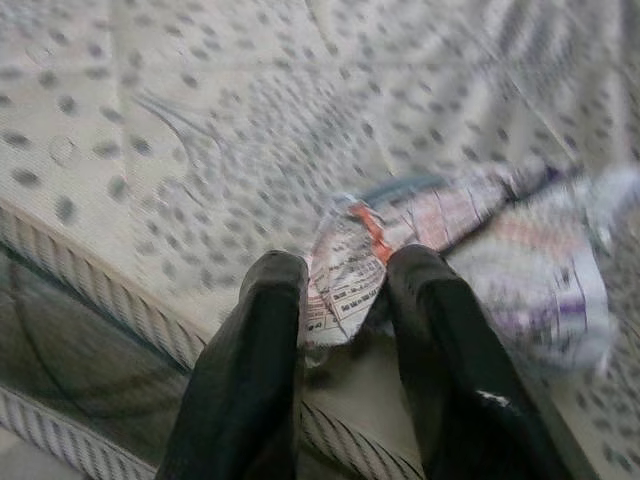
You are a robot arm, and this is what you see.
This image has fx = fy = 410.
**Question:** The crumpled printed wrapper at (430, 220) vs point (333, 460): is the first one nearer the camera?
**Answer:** No

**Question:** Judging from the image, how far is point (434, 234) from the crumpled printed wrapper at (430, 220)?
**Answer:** Around 0.6cm

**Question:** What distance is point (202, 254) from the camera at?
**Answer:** Around 12.0cm

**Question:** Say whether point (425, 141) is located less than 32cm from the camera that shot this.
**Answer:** Yes

